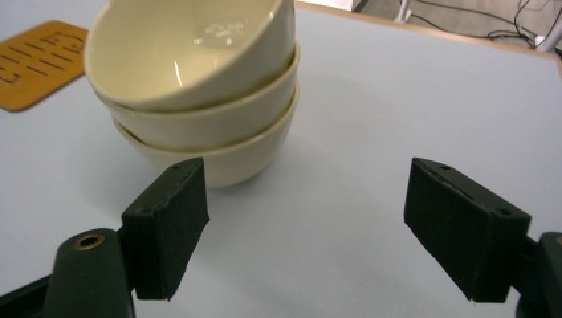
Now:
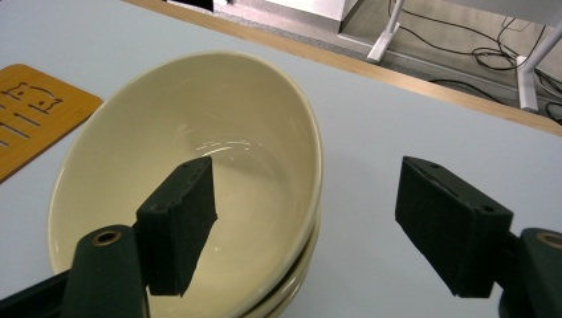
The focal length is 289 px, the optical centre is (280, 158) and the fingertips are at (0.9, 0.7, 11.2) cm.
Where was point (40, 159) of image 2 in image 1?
[73, 84]
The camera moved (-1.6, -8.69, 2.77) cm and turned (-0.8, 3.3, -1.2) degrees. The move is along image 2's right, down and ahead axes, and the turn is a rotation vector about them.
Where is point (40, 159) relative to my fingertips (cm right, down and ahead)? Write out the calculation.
Match in image 1: (73, 84)
Lens distortion: small
Corrected for the turn = (73, 84) rotated by (0.8, -3.3, 1.2) degrees = (48, 72)
Parallax in y = 72 - 159 = -87 px
Pixels from centre = 72 - 158 = -86 px
Depth = (focal length * move down - pixels from centre * move ahead) / parallax = (289 * (-8.69) - (-86) * 2.77) / (-87) = (-2511.41 - (-238.22)) / (-87) = -2273.19 / (-87) = 26.1 cm
Right of the camera ≈ -21.9 cm
Down from the camera ≈ 0.1 cm
From the fingertips = (right, down, depth) - fingertips = (-21.9, 0.1, 26.1) - (0.9, 0.7, 11.2) = (-22.8, -0.6, 14.9) cm
If I closed now, would that point be between the fingertips? no
